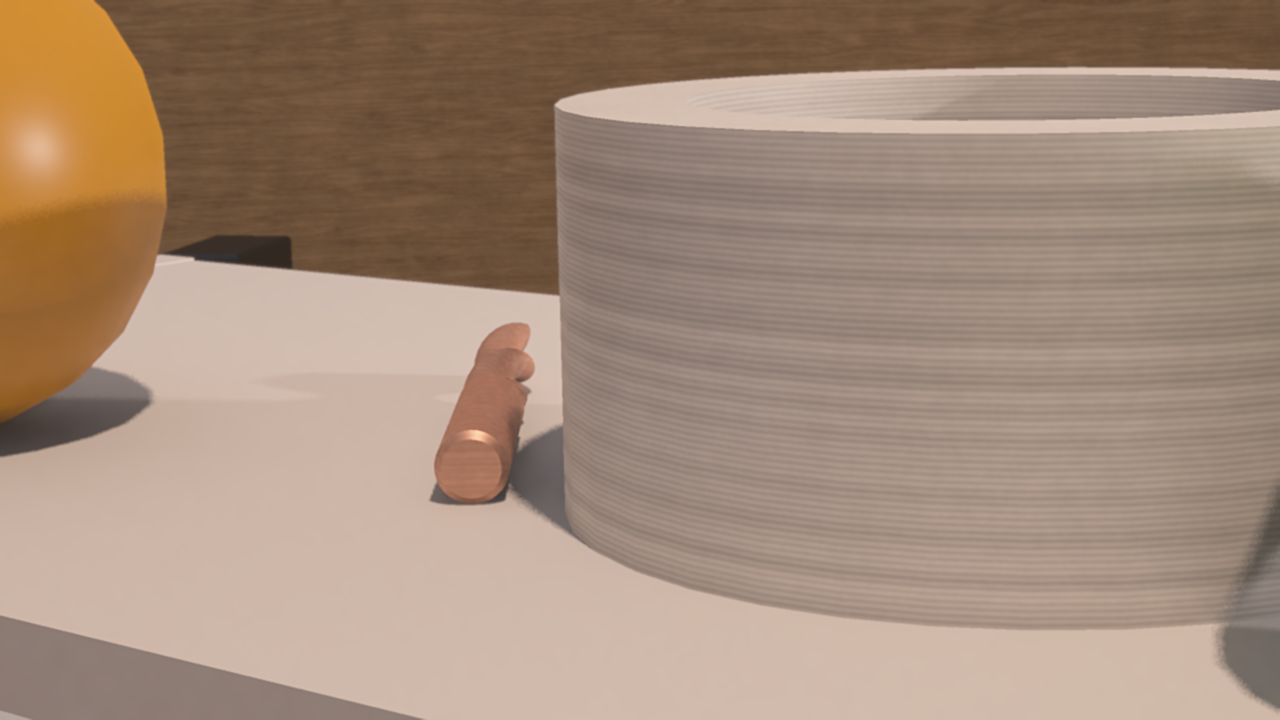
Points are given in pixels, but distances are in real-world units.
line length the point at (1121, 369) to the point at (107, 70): 15.2 cm.
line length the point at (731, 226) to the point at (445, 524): 6.1 cm.
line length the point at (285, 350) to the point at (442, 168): 345.0 cm.
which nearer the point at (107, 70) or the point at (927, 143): The point at (927, 143).
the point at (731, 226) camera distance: 23.2 cm.
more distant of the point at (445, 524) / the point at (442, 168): The point at (442, 168).
